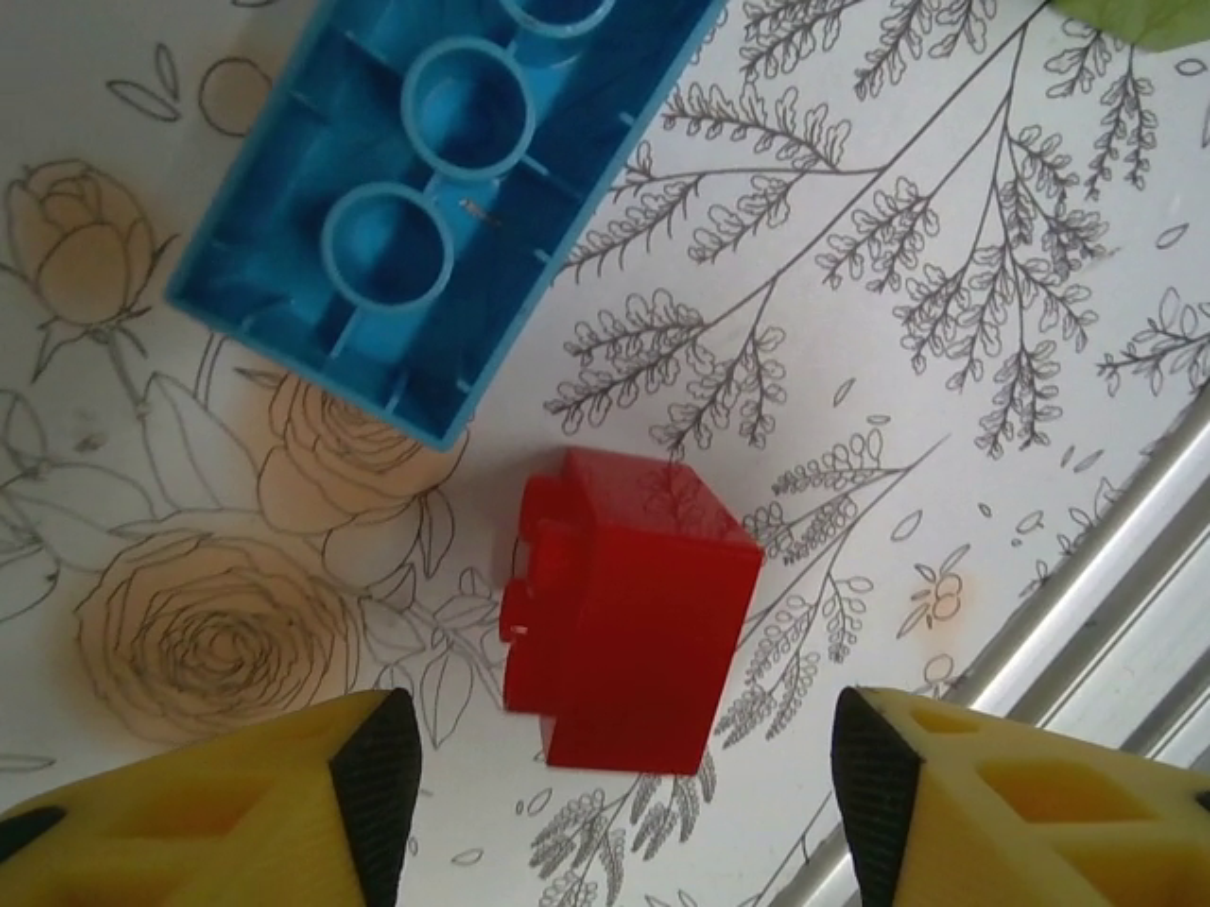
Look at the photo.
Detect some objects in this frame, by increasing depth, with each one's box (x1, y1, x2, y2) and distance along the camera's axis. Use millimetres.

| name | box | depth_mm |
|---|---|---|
| blue toy block | [168, 0, 724, 448] | 80 |
| red toy block | [499, 448, 762, 775] | 82 |
| metal rail | [771, 395, 1210, 907] | 139 |

